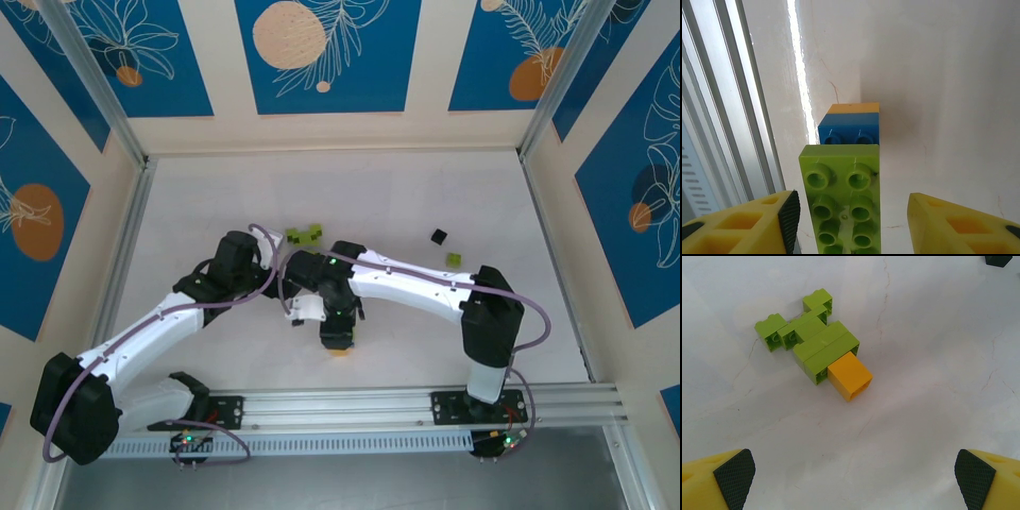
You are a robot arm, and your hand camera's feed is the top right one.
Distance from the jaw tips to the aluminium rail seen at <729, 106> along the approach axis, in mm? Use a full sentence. Depth-wise, along the approach, the aluminium rail seen at <729, 106> lies in front of the fingers by 115 millimetres.
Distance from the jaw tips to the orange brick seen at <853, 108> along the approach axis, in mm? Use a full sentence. Depth-wise, along the approach, the orange brick seen at <853, 108> lies in front of the fingers by 51 millimetres.
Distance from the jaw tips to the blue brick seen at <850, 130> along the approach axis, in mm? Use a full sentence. Depth-wise, along the approach, the blue brick seen at <850, 130> lies in front of the fingers by 22 millimetres.
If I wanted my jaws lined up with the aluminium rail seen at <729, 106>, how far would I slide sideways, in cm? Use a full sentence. Laterally, the aluminium rail seen at <729, 106> lies away from the gripper tips by 11.8 centimetres left.
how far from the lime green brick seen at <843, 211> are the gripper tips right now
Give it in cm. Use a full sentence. The gap from the gripper tips to the lime green brick seen at <843, 211> is around 0.7 centimetres.
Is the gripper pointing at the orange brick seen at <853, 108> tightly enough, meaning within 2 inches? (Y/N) Y
